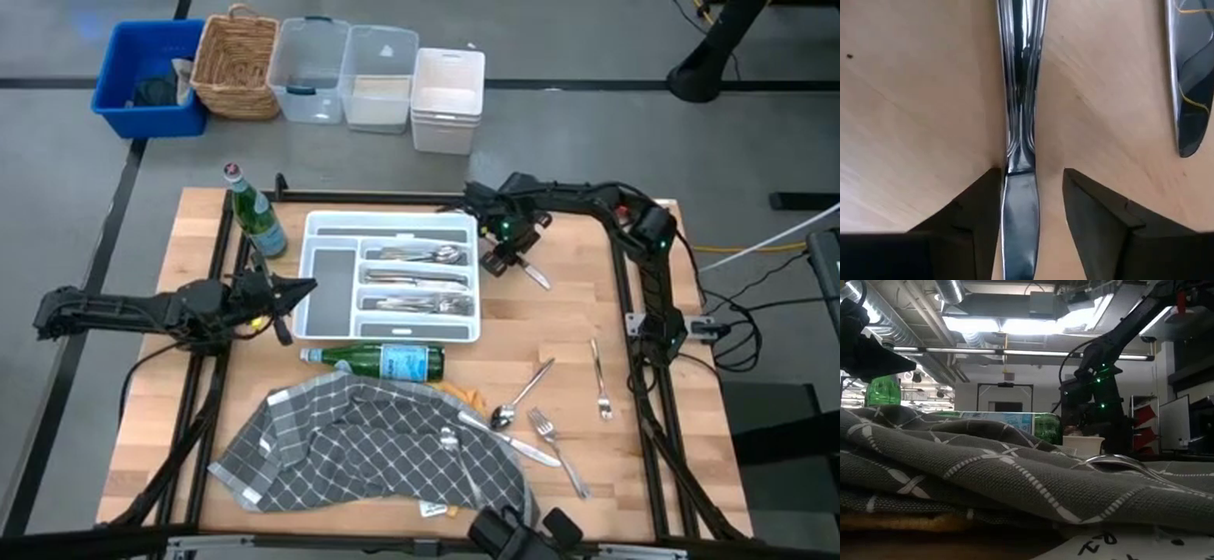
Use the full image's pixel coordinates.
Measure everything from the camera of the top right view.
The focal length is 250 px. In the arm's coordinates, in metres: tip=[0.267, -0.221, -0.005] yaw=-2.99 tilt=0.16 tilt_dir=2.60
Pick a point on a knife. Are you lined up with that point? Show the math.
Knife: at (1022, 93)
Spot straight below the gripper: (1033, 181)
Offset right in the picture: about -0.006 m
Offset up in the picture: about 0.039 m
Picture right, in the arm's axes = (cos(yaw), sin(yaw)) = (cos(-2.99), sin(-2.99)) = (-0.989, -0.151)
Picture up, in the arm's axes = (-sin(yaw), cos(yaw)) = (0.151, -0.989)
Move = offset right * picture right + offset up * picture up = -0.006 * (-0.989, -0.151) + 0.039 * (0.151, -0.989) = (0.012, -0.038) m
Target = tip + move = (0.267, -0.221) + (0.012, -0.038) = (0.279, -0.259) m
Length of the move = sqrt(0.012^2 + (-0.038)^2) = 0.040 m
Lined up (within 0.02 m)? 0.040 >= 0.02, so no
